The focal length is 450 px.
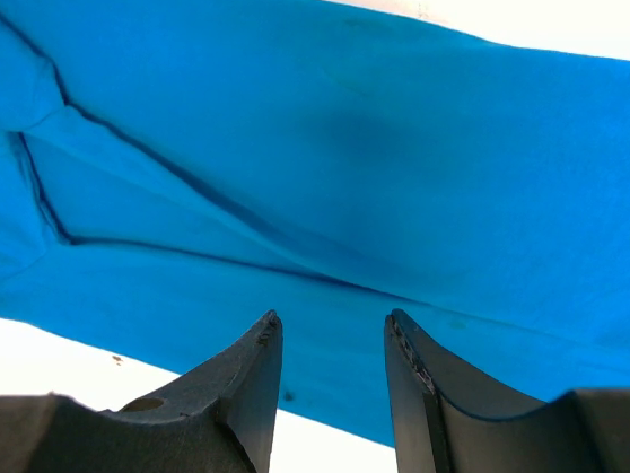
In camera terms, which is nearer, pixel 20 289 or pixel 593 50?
pixel 593 50

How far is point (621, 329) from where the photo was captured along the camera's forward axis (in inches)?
7.82

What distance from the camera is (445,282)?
217 millimetres

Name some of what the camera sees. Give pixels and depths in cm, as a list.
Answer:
- t-shirt (342, 146): 20.8 cm

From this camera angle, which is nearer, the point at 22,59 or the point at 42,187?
the point at 22,59

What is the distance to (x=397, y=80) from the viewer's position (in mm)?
190

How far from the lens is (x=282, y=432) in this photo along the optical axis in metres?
0.293

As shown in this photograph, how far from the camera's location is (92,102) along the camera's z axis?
0.781 ft

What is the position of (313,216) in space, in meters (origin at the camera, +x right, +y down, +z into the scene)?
(-0.001, -0.010, 0.226)

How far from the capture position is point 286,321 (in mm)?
255

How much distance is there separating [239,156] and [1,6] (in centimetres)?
14.1

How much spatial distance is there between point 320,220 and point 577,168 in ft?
0.387

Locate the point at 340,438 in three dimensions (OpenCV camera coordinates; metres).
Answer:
(0.016, 0.129, 0.279)

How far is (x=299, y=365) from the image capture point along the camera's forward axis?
0.264 meters

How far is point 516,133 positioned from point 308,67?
94 millimetres

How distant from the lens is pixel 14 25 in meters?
0.234

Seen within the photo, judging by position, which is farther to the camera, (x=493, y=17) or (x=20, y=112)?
(x=20, y=112)

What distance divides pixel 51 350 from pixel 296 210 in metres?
0.236
